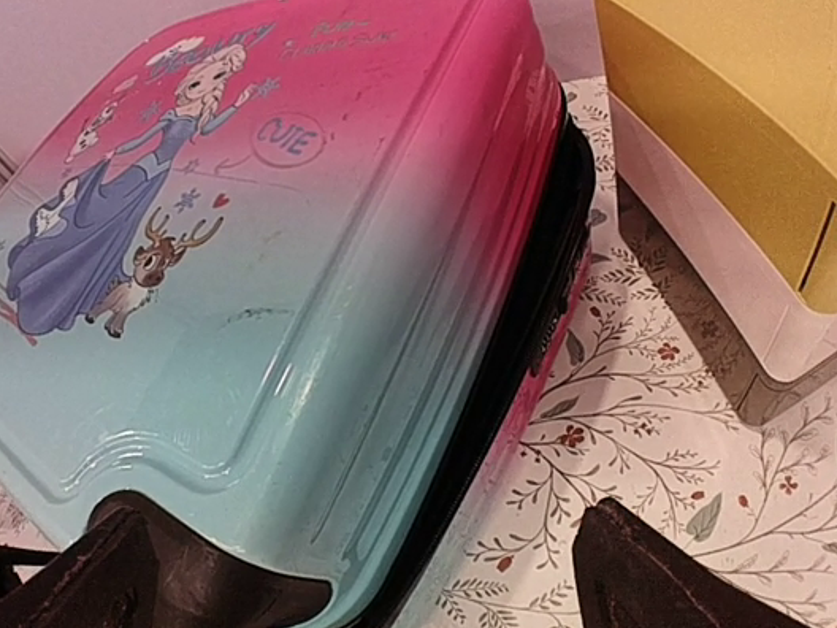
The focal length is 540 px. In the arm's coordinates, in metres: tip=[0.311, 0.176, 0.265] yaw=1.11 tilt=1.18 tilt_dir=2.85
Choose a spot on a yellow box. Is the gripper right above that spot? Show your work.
Yellow box: pixel (736, 92)
Going straight down, the gripper lands at: (528, 602)
Error right in the image ≈ 0.146 m
Error up in the image ≈ 0.140 m
Image right, in the arm's axes = (cos(yaw), sin(yaw)) = (cos(1.11), sin(1.11)) = (0.445, 0.896)
Image up, in the arm's axes = (-sin(yaw), cos(yaw)) = (-0.896, 0.445)
Move = error right × image right + error up × image up = 0.146 × (0.445, 0.896) + 0.140 × (-0.896, 0.445) = (-0.060, 0.193) m
Target = tip + move = (0.311, 0.176) + (-0.060, 0.193) = (0.251, 0.369) m
Distance to move = √((-0.060)² + 0.193²) = 0.202 m
Lined up (within 0.02 m)? 0.202 ≥ 0.02, so no
